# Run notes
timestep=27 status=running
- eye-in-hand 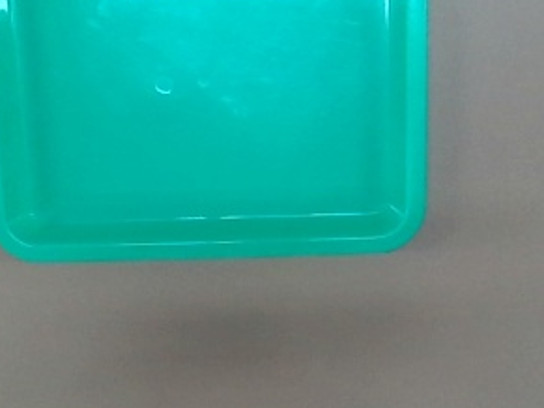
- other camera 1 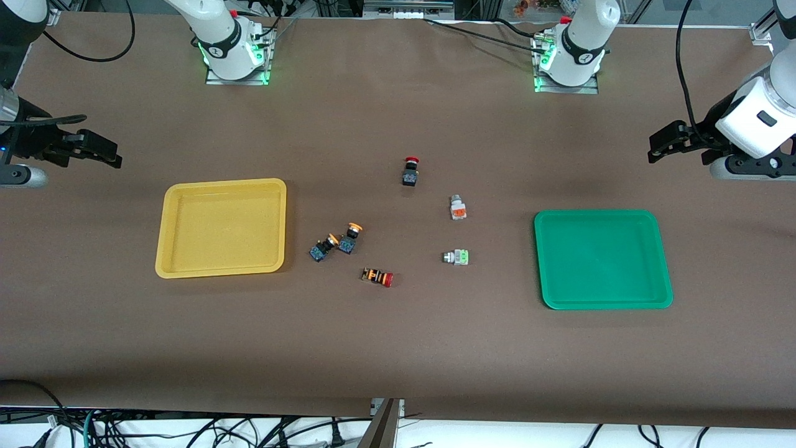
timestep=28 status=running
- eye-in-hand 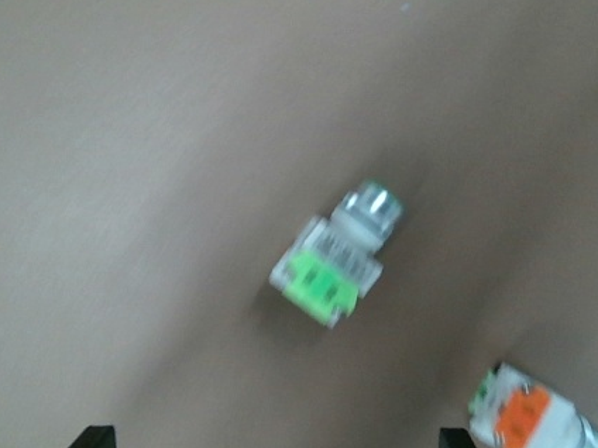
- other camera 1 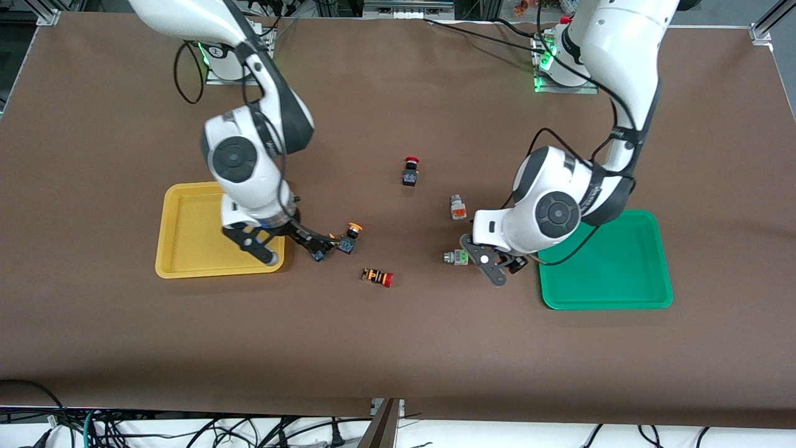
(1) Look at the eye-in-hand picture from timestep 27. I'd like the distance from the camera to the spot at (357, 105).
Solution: It's roughly 56.0 centimeters from the lens.
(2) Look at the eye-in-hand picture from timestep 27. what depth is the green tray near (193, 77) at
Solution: I'd estimate 55.6 centimeters.
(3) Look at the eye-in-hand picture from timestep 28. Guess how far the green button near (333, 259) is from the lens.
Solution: Around 24.9 centimeters.
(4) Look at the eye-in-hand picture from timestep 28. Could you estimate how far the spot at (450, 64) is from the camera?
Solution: Looks like 26.9 centimeters.
